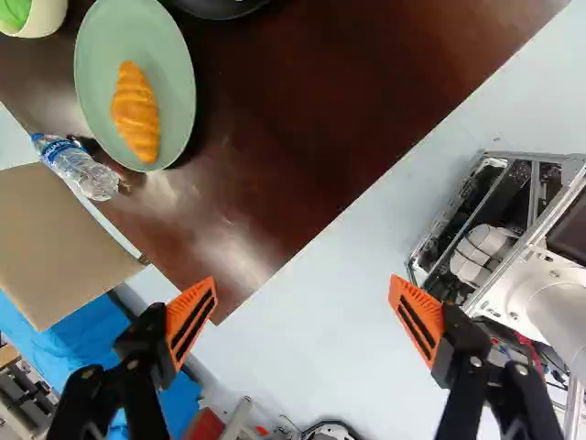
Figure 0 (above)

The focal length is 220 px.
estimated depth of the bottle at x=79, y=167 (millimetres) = 389
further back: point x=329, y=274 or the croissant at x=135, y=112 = point x=329, y=274
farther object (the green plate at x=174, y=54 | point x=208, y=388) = point x=208, y=388
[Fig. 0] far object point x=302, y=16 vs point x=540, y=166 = point x=540, y=166
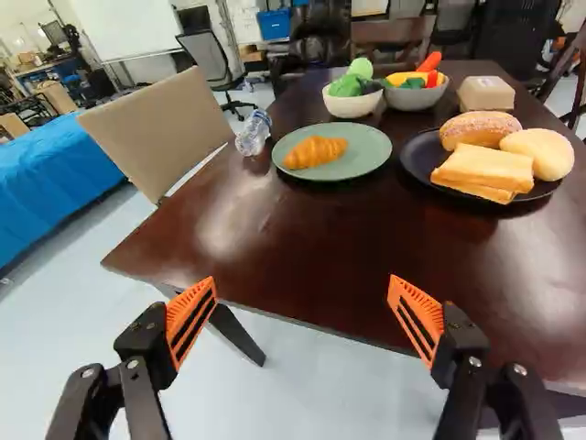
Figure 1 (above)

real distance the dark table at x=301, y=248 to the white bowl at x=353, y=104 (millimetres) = 452
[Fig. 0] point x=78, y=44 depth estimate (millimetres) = 343
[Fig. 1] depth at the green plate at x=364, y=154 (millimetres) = 465
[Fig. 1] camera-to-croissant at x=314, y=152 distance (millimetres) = 438
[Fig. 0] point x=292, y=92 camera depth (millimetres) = 289
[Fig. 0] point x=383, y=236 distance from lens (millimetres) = 1033
